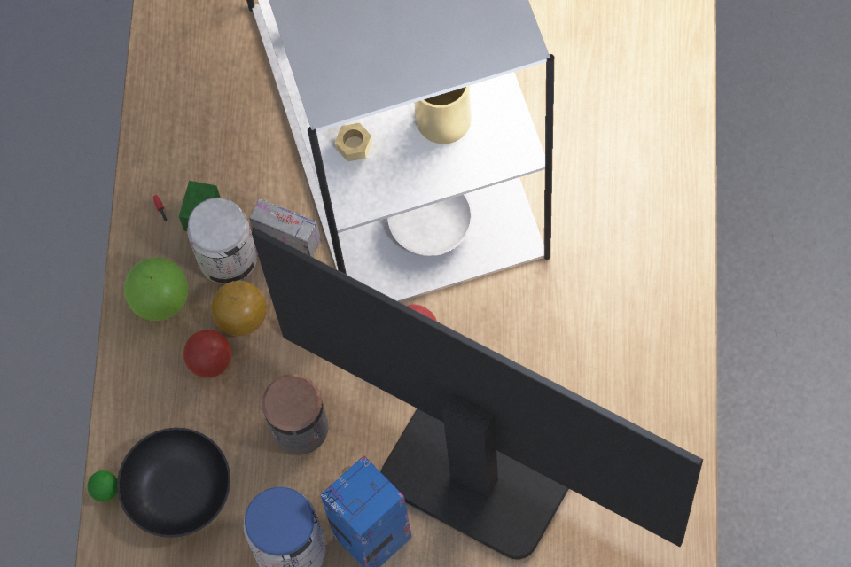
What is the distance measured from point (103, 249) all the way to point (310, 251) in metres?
1.010

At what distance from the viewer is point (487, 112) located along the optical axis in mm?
2706

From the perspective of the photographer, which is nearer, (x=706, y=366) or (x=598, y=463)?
(x=598, y=463)

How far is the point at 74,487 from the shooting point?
3.713 m

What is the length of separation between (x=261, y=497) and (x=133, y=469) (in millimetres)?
230

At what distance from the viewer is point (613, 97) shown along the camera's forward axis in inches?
119.21

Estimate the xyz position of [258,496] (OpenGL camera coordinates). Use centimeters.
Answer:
(-20.1, -25.6, -269.7)

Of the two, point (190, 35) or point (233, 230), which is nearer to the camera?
point (233, 230)

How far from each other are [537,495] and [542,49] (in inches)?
25.91

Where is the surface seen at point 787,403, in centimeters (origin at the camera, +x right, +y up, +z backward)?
(59.9, -19.9, -371.0)

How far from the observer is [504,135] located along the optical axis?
2694mm

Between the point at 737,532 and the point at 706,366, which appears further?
the point at 737,532

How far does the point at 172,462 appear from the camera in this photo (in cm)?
286.4

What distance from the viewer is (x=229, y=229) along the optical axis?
285.2cm

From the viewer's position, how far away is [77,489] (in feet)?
12.177

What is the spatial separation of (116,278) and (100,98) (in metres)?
1.069

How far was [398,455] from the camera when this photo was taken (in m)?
2.848
